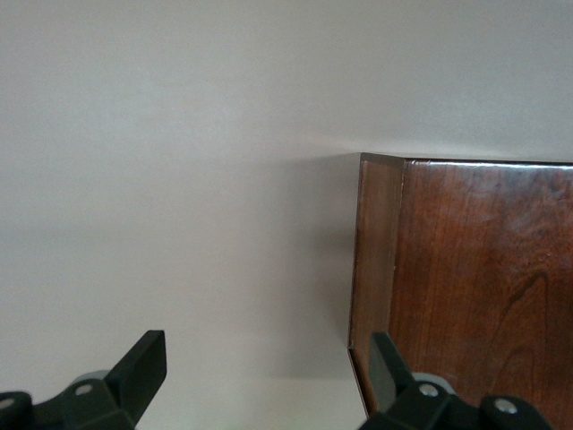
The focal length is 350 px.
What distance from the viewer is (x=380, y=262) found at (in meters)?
0.41

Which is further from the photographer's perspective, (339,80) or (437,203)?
(339,80)

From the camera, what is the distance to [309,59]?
1.695 feet

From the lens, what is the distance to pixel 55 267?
58.4cm

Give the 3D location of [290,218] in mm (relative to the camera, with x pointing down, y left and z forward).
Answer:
(-1, -2, 567)

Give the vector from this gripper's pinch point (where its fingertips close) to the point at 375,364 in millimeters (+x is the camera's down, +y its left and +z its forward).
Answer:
(-3, -45, -24)

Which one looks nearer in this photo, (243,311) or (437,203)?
(437,203)

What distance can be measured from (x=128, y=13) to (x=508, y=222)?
57.1 cm

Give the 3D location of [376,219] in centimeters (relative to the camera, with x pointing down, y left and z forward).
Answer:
(0.1, -11.0, 43.9)

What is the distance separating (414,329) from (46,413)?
352 mm

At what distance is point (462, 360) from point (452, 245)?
0.14m

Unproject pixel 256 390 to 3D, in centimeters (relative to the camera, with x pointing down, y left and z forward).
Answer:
(31.4, 6.0, 63.4)

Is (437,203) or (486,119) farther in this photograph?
(486,119)

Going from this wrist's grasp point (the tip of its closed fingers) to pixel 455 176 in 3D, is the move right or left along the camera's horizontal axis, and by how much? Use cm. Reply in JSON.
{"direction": "right", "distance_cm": 17.5}

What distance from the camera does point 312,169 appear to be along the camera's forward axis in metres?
0.55

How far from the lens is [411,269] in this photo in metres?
0.36

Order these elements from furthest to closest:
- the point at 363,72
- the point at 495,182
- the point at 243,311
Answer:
the point at 243,311 > the point at 363,72 > the point at 495,182

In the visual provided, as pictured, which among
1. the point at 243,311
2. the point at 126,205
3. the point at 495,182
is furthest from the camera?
the point at 243,311

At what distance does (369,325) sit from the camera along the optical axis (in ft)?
1.50

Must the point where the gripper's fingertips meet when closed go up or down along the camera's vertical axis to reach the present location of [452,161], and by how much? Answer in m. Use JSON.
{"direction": "up", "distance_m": 0.119}

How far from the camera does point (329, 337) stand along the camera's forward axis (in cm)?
61.1

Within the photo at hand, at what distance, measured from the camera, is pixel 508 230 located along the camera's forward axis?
0.35 m

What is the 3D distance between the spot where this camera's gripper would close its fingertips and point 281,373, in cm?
51.1

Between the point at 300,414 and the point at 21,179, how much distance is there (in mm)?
629

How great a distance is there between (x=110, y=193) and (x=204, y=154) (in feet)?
0.55

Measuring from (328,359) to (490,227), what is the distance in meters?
0.39

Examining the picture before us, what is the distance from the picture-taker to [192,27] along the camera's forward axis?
507mm
